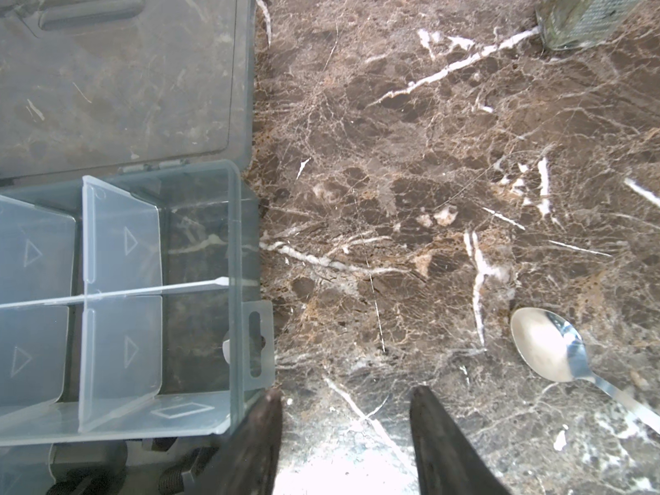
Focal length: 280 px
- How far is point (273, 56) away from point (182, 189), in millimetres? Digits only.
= 126
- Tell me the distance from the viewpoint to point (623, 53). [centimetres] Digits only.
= 18.9
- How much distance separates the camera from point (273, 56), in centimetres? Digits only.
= 22.9
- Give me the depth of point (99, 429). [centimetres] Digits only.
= 14.7
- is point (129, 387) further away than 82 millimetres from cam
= Yes
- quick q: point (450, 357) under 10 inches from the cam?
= Yes
